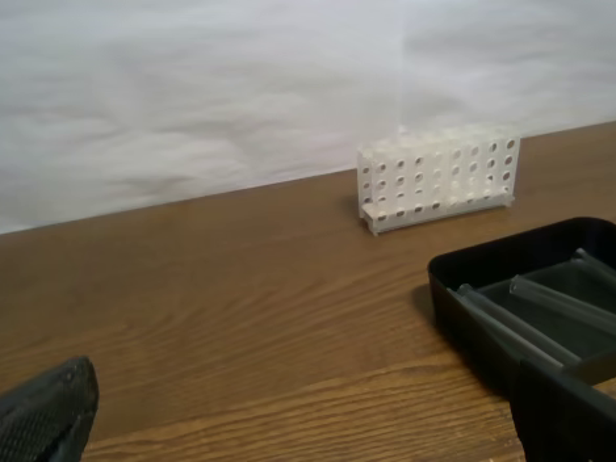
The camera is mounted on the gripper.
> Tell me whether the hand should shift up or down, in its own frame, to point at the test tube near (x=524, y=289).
Down
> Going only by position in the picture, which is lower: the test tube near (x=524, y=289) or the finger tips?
The finger tips
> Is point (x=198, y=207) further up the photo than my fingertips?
Yes
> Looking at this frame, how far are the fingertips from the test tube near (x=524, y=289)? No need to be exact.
Around 34 centimeters
